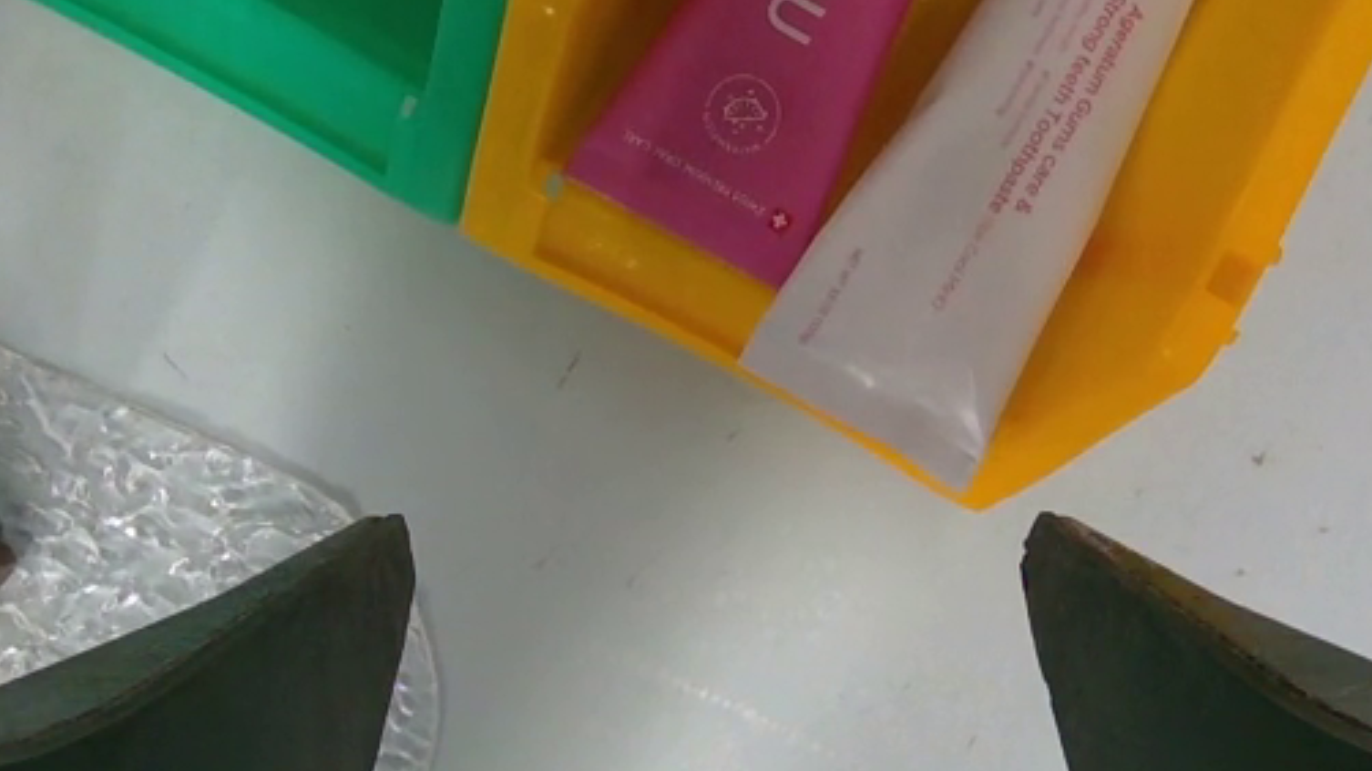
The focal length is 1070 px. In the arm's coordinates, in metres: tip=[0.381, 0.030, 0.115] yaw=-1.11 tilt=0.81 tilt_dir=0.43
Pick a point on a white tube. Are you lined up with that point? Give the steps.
White tube: at (908, 321)
Where the gripper would land if lowered vertically: (708, 456)
Gap right in the image ~ 0.035 m
Gap up in the image ~ 0.031 m
Image right, in the arm's axes = (cos(yaw), sin(yaw)) = (cos(-1.11), sin(-1.11)) = (0.445, -0.896)
Image up, in the arm's axes = (-sin(yaw), cos(yaw)) = (0.896, 0.445)
Move = gap right * image right + gap up * image up = 0.035 * (0.445, -0.896) + 0.031 * (0.896, 0.445) = (0.043, -0.018) m
Goal = tip + move = (0.381, 0.030) + (0.043, -0.018) = (0.424, 0.012) m
Distance to move = sqrt(0.043**2 + (-0.018)**2) = 0.047 m
Lined up (within 0.02 m)? 0.047 >= 0.02, so no
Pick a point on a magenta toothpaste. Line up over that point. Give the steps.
Magenta toothpaste: at (725, 135)
Where the gripper would land if lowered vertically: (708, 456)
Gap right in the image ~ 0.003 m
Gap up in the image ~ 0.063 m
Image right, in the arm's axes = (cos(yaw), sin(yaw)) = (cos(-1.11), sin(-1.11)) = (0.445, -0.896)
Image up, in the arm's axes = (-sin(yaw), cos(yaw)) = (0.896, 0.445)
Move = gap right * image right + gap up * image up = 0.003 * (0.445, -0.896) + 0.063 * (0.896, 0.445) = (0.058, 0.025) m
Goal = tip + move = (0.381, 0.030) + (0.058, 0.025) = (0.439, 0.055) m
Distance to move = sqrt(0.058**2 + 0.025**2) = 0.063 m
Lined up already (within 0.02 m)? 0.063 >= 0.02, so no
